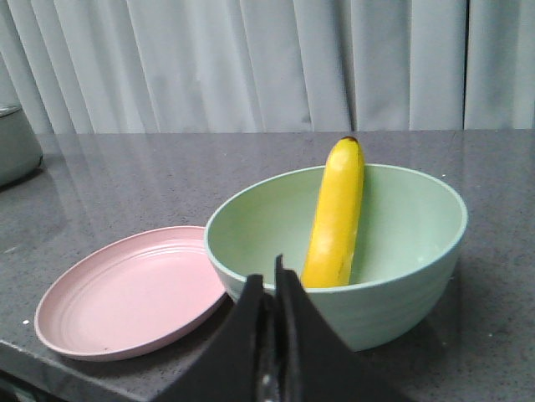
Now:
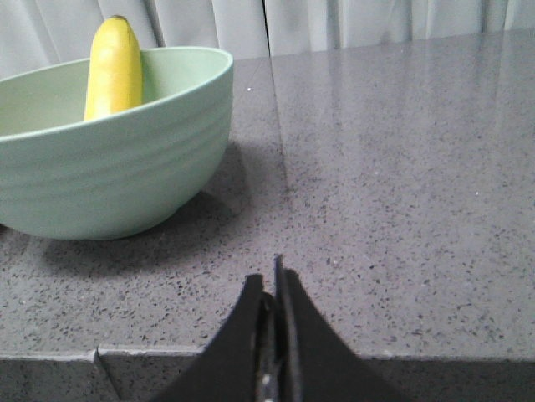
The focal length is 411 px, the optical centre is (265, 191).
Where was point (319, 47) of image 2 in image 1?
[523, 125]
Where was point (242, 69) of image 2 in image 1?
[433, 145]
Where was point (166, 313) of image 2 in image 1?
out of view
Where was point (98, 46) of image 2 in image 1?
[330, 166]
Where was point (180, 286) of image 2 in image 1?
out of view
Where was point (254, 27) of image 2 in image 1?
[450, 101]
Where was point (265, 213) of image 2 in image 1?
[476, 356]
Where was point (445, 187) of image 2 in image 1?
out of view
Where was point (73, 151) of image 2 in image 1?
[335, 306]
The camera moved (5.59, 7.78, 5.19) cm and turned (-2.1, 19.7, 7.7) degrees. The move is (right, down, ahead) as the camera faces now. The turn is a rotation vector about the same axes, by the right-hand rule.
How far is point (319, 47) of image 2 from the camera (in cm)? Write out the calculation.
Same point in image 1: (523, 125)
Lens distortion: small
With the camera's turn undone = (523, 125) rotated by (2.1, -19.7, -7.7) degrees = (347, 98)
Parallax in y = 98 - 47 = 51 px
Pixels from centre = 98 - 191 = -93 px
Depth = (focal length * move down - pixels from centre * move ahead) / parallax = (411 * 7.78 - (-93) * 5.19) / 51 = (3197.58 - (-482.67)) / 51 = 3680.25 / 51 = 72.2 cm
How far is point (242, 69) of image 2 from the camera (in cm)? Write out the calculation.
Same point in image 1: (433, 145)
Lens distortion: small
With the camera's turn undone = (433, 145) rotated by (2.1, -19.7, -7.7) degrees = (276, 122)
Parallax in y = 122 - 69 = 53 px
Pixels from centre = 122 - 191 = -69 px
Depth = (focal length * move down - pixels from centre * move ahead) / parallax = (411 * 7.78 - (-69) * 5.19) / 53 = (3197.58 - (-358.11)) / 53 = 3555.69 / 53 = 67.1 cm
